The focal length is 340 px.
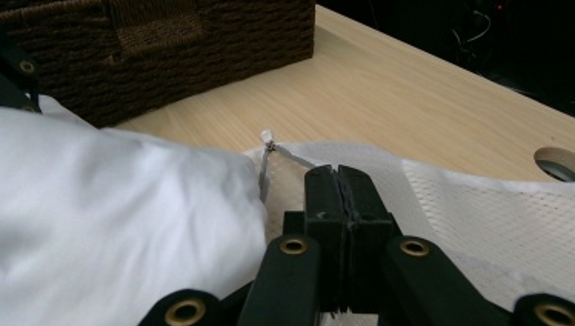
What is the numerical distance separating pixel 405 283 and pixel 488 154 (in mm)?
310

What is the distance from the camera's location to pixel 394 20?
156.7 centimetres

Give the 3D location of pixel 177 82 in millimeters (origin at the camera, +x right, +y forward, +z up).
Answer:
(-121, 375, 89)

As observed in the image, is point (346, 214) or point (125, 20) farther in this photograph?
point (125, 20)

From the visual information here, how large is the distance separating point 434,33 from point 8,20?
5.187ft

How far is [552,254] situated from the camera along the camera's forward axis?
23.5 centimetres

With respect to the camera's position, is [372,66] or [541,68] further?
[541,68]

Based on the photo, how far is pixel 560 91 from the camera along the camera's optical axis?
1.33 metres

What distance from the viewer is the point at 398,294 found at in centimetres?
6.1

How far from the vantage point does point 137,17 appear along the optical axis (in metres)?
0.32

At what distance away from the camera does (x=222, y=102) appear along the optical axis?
1.271 ft

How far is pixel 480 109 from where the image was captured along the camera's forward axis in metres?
0.36

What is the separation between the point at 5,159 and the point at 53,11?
22.0cm

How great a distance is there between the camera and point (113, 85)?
1.108 feet

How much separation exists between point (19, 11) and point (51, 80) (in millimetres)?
57

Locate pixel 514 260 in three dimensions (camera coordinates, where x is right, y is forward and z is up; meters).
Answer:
(0.164, 0.233, -0.071)
